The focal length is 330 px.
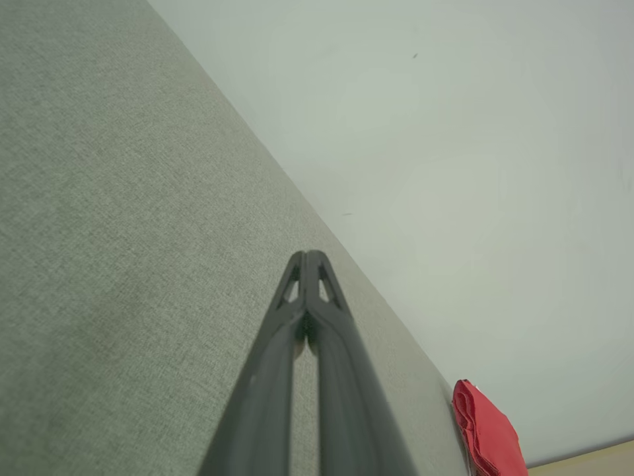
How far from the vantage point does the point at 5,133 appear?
13.0 centimetres

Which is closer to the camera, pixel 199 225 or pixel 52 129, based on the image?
pixel 52 129

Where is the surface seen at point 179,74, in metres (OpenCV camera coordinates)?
(-0.129, -0.154, 0.294)

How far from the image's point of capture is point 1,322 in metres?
0.10

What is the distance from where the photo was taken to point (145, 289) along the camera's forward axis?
155mm

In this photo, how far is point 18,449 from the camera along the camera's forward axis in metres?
0.10

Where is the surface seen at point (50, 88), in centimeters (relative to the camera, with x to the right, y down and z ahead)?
(-14.2, -8.0, 16.0)

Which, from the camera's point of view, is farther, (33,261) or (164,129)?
(164,129)

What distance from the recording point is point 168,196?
0.644 feet

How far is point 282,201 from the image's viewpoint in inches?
13.11

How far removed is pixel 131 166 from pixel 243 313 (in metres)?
0.11

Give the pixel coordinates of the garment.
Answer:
(483, 430)

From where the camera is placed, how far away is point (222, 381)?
0.17m

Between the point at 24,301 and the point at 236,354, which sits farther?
the point at 236,354

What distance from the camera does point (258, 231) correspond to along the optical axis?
26.3 centimetres

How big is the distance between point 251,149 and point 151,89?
114 mm

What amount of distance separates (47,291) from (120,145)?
9.8 centimetres
